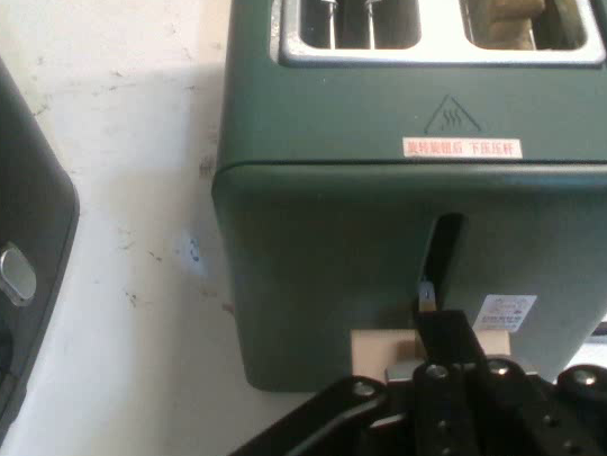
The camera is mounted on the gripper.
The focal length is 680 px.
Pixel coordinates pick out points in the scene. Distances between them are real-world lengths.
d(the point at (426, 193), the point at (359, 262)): 3.6 cm
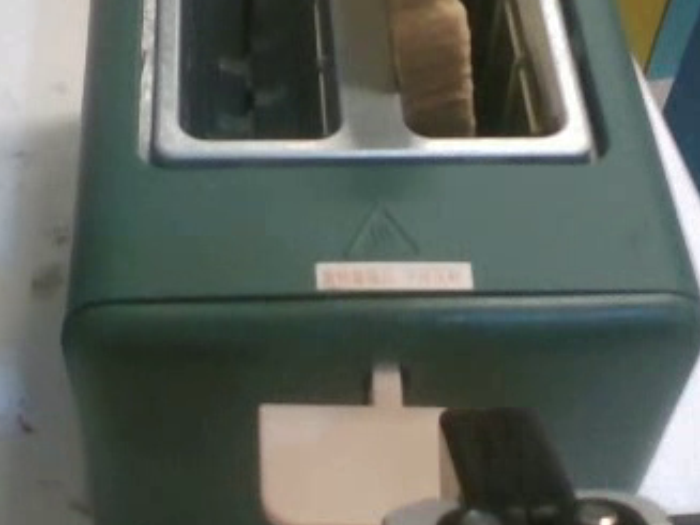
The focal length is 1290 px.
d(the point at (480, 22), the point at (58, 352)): 18.1 cm
